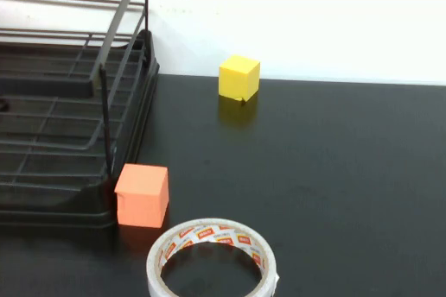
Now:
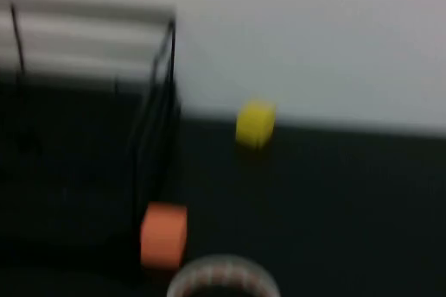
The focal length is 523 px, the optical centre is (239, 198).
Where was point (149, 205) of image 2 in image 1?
[126, 166]
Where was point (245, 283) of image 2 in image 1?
[235, 244]
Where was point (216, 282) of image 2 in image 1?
[202, 244]
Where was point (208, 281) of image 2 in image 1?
[194, 243]
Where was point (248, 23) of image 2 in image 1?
out of view
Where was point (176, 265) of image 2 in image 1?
[157, 225]
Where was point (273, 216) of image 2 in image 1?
[263, 175]
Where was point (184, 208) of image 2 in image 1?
[164, 170]
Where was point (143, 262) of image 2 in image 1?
[119, 226]
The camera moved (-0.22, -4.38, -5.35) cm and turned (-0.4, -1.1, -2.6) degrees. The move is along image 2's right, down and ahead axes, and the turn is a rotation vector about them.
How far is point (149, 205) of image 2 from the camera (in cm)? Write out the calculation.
Same point in image 1: (126, 166)
Lens distortion: small
Corrected for the turn = (126, 166) rotated by (0.4, 1.1, 2.6) degrees = (138, 158)
Shift in y = 158 - 205 = -47 px
Pixels from centre = 158 - 198 = -40 px
Depth = (focal length · move down - pixels from centre · move ahead) / shift = (523 · (-4.38) - (-40) · (-5.35)) / (-47) = (-2290.74 - 214) / (-47) = -2504.74 / (-47) = 53.3 cm
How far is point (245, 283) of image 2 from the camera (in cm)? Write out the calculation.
Same point in image 1: (235, 244)
Lens distortion: small
Corrected for the turn = (235, 244) rotated by (0.4, 1.1, 2.6) degrees = (243, 240)
Shift in y = 240 - 283 = -43 px
Pixels from centre = 240 - 198 = 42 px
Depth = (focal length · move down - pixels from centre · move ahead) / shift = (523 · (-4.38) - 42 · (-5.35)) / (-43) = (-2290.74 - (-224.7)) / (-43) = -2066.04 / (-43) = 48.0 cm
